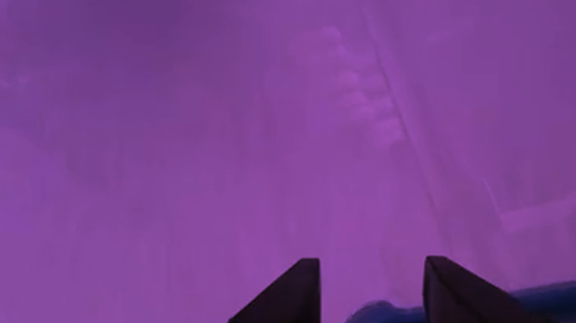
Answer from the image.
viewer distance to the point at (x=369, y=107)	11in
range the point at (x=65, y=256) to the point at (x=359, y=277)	6in
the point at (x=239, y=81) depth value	12in
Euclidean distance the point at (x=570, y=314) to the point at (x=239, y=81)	9in
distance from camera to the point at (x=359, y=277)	9in
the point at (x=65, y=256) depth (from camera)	11in
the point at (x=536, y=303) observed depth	8in
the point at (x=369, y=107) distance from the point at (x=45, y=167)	8in
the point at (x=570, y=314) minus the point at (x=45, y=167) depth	-4in
